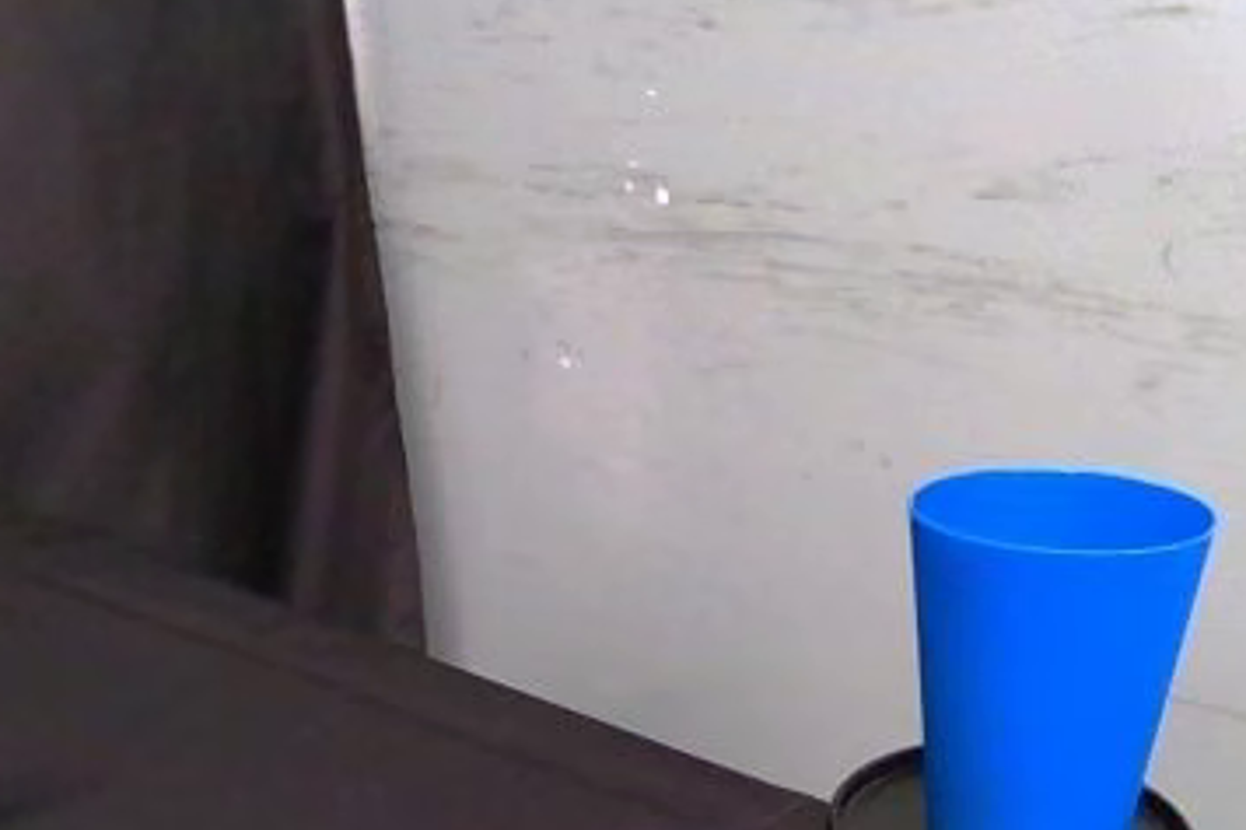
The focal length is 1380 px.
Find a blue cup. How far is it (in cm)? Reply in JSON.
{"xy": [1058, 576], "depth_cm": 27.0}
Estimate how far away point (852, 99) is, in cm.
72.5
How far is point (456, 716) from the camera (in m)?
0.61
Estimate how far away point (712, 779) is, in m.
0.55
